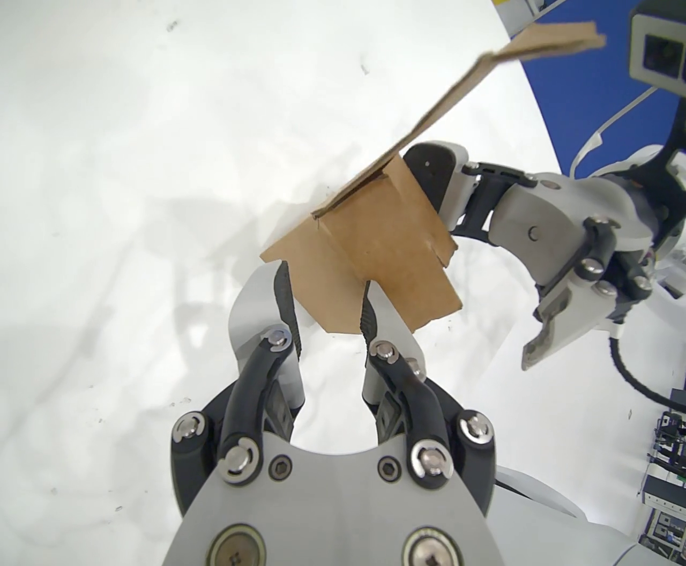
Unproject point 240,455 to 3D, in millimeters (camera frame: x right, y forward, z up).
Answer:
(-21, 57, -38)

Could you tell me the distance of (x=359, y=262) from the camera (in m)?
0.136

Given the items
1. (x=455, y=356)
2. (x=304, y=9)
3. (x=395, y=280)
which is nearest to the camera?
(x=395, y=280)

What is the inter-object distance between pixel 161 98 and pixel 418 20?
286 mm

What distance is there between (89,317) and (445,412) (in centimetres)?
19.7

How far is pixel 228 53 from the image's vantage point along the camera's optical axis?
0.587 ft

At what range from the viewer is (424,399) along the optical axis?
7.0 cm

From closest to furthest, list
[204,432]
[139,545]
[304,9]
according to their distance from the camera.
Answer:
[204,432], [139,545], [304,9]

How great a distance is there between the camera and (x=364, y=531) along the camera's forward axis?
0.048 metres

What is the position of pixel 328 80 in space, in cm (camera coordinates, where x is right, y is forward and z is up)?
(-0.5, 21.6, 18.2)

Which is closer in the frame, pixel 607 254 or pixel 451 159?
pixel 607 254

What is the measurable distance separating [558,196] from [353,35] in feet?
0.763

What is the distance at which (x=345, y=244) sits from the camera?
13.3cm

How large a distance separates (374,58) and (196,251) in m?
0.246

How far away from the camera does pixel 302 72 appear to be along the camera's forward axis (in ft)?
0.672

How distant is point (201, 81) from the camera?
17.2cm

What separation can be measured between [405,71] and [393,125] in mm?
66

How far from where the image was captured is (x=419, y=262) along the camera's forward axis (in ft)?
0.418

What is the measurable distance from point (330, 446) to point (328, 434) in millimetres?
12

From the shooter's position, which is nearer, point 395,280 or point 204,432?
point 204,432

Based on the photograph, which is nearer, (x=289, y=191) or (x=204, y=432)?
(x=204, y=432)

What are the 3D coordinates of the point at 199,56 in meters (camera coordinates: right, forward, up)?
(-0.096, 0.170, 0.165)

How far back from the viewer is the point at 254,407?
0.070m
